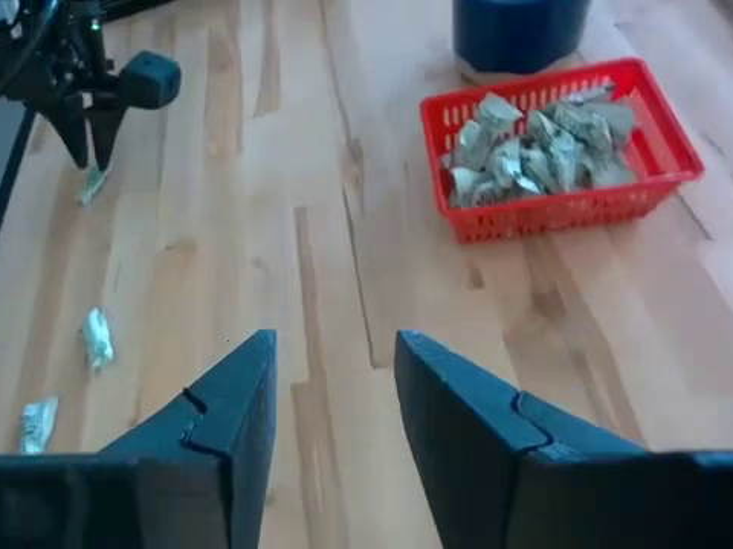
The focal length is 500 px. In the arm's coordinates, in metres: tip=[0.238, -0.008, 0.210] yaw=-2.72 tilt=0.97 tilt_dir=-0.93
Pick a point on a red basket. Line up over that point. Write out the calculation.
Red basket: pixel (663, 160)
Going straight down, the gripper lands at: (435, 504)
Gap right in the picture: about 0.174 m
Gap up in the picture: about 0.188 m
Picture right, in the arm's axes = (cos(yaw), sin(yaw)) = (cos(-2.72), sin(-2.72)) = (-0.912, -0.409)
Picture up, in the arm's axes = (-sin(yaw), cos(yaw)) = (0.409, -0.912)
Move = gap right * picture right + gap up * picture up = 0.174 * (-0.912, -0.409) + 0.188 * (0.409, -0.912) = (-0.082, -0.243) m
Target = tip + move = (0.238, -0.008) + (-0.082, -0.243) = (0.156, -0.251) m
Length of the move = sqrt((-0.082)^2 + (-0.243)^2) = 0.256 m
Lined up to begin with (within 0.02 m)? 0.256 >= 0.02, so no
